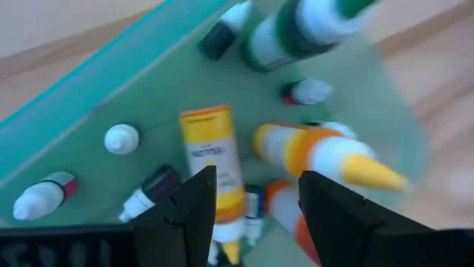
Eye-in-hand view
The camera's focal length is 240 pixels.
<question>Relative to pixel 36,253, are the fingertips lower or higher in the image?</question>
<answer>higher</answer>
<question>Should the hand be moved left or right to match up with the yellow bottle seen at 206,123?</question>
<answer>left</answer>
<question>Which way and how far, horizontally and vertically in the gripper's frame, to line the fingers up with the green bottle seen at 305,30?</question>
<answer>22 millimeters right, 64 millimeters up</answer>
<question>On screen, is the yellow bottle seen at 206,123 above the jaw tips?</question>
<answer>yes</answer>
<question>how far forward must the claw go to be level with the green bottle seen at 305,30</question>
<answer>around 29 millimeters</answer>
